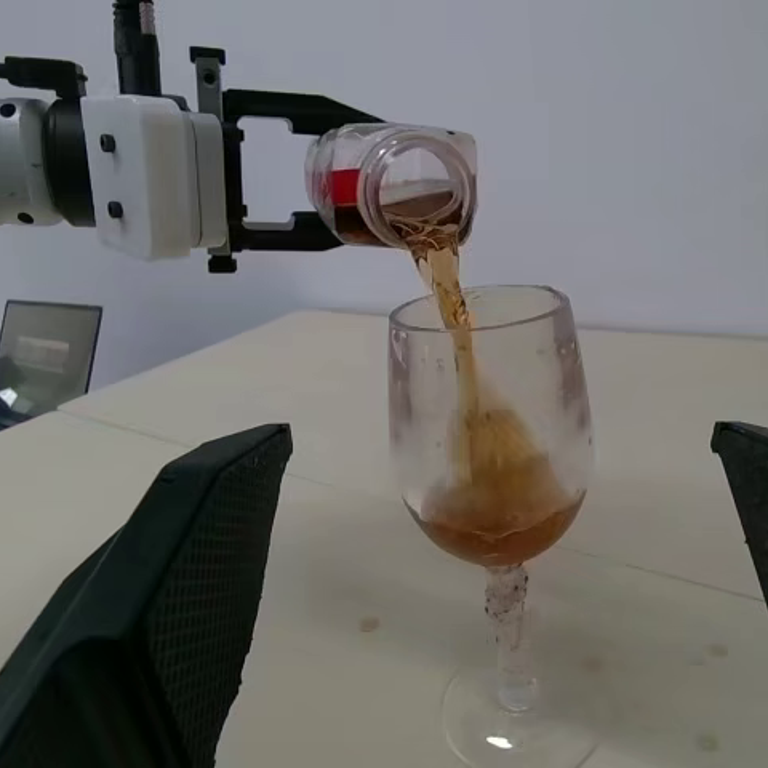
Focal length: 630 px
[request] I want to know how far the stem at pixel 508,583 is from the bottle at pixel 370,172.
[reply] About 161 millimetres.
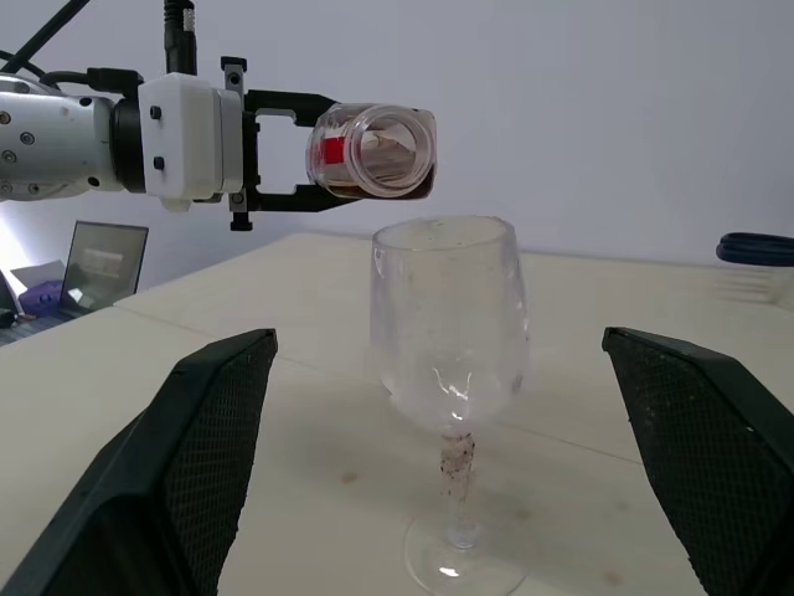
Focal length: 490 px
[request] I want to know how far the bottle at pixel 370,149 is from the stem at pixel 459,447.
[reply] About 147 millimetres.
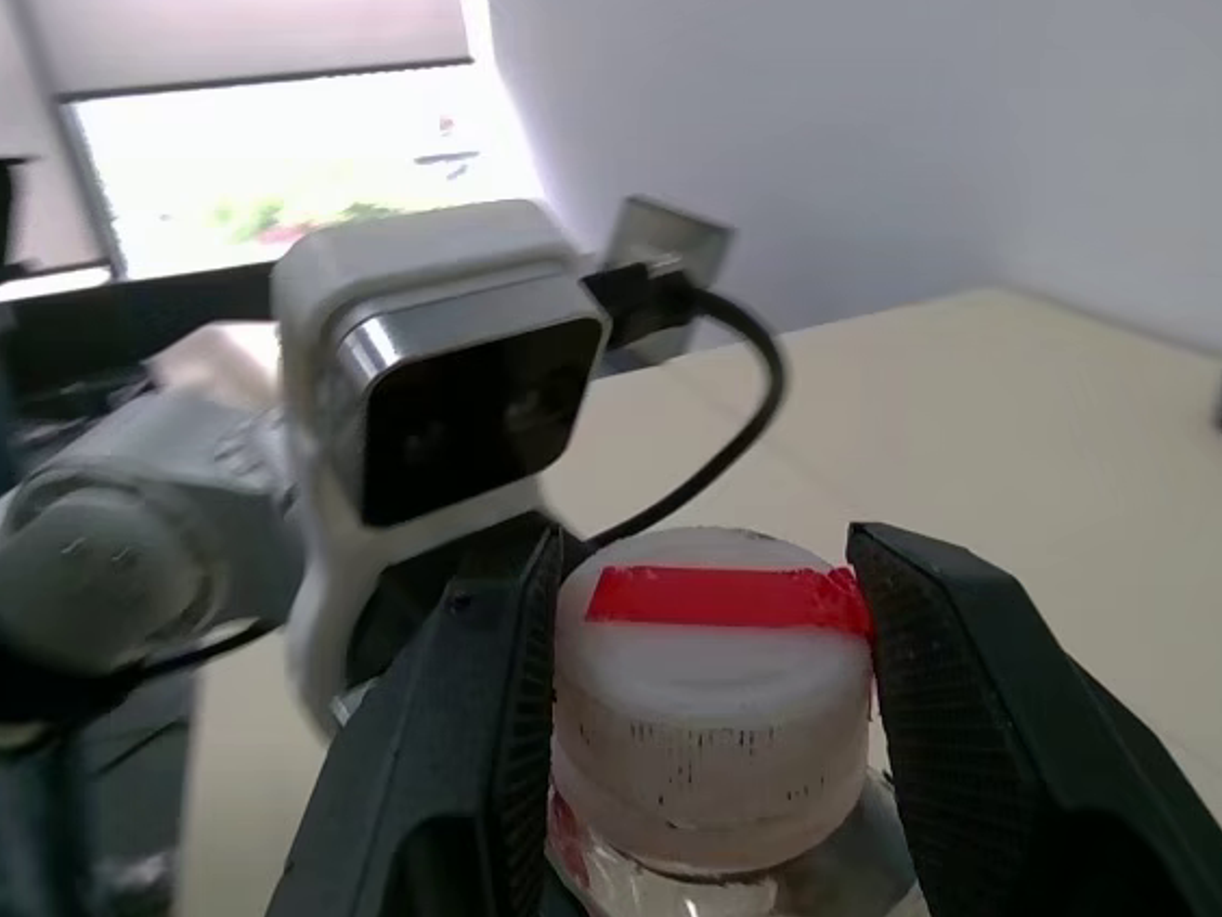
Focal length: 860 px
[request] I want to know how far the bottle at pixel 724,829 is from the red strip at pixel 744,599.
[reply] About 25 millimetres.
